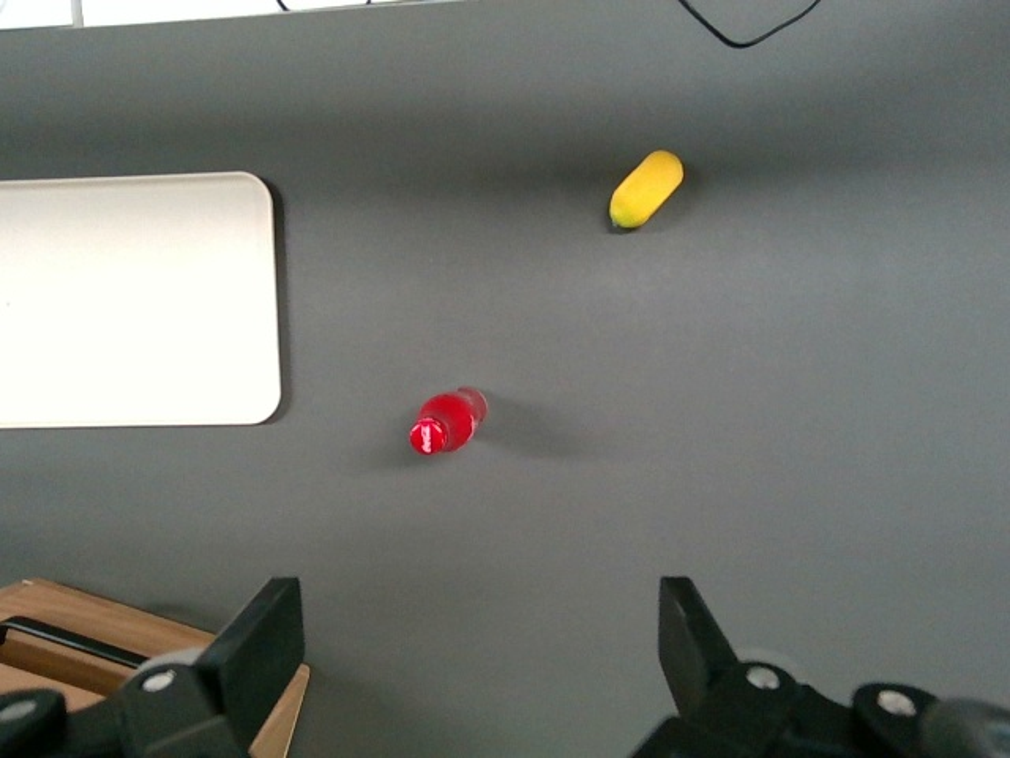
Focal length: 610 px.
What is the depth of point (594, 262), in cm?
63.5
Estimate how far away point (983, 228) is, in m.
0.617
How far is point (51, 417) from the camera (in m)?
0.669
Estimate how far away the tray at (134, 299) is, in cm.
65.9
